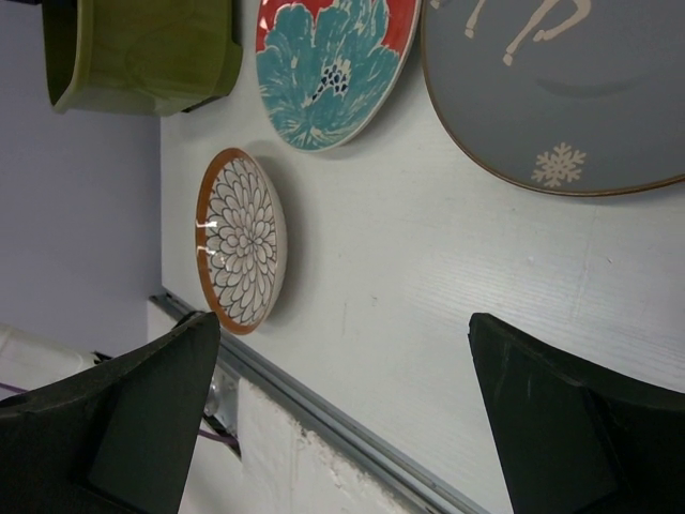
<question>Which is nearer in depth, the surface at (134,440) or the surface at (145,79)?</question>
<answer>surface at (134,440)</answer>
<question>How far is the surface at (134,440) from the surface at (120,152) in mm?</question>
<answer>762</answer>
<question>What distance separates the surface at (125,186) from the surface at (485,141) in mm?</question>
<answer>695</answer>
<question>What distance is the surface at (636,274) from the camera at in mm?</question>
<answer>200</answer>
